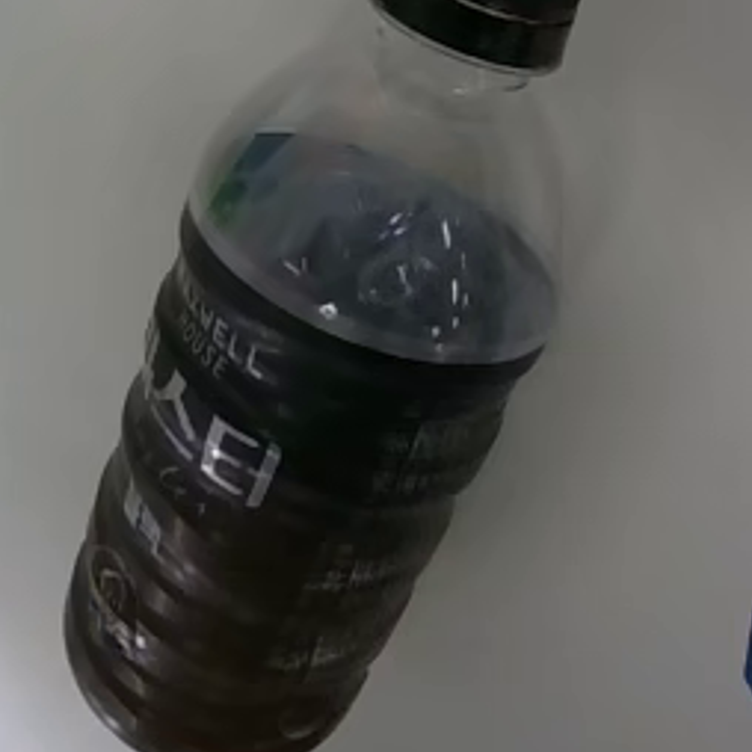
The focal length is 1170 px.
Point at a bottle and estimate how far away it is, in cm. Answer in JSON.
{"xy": [356, 288], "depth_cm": 18.2}
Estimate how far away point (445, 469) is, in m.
0.20
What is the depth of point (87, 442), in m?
0.32
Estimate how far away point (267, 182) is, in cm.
18.6
